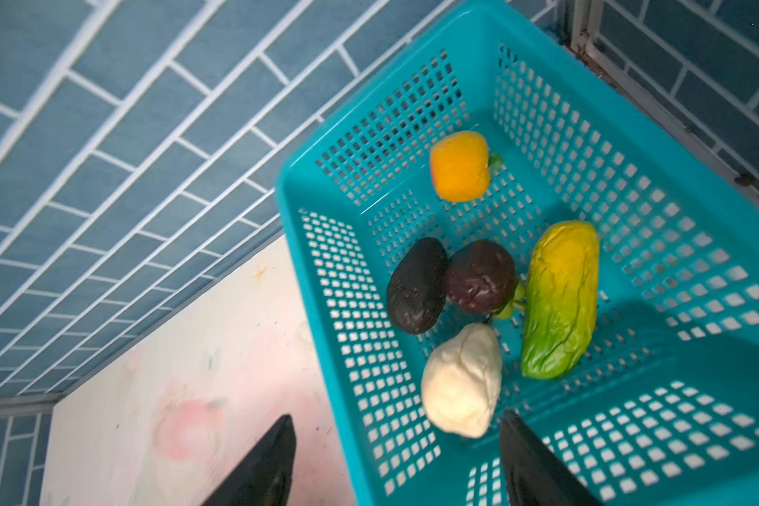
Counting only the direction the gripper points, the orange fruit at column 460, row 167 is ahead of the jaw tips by 21.4 centimeters.
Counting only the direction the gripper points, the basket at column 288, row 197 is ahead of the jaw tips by 23.7 centimeters.
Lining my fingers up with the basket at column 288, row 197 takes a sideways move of 10.6 centimeters to the left.
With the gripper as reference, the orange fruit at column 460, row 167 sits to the right.
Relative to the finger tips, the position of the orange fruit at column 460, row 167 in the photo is higher.
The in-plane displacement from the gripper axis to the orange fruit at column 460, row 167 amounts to 6.7 centimeters to the right and 4.2 centimeters up.
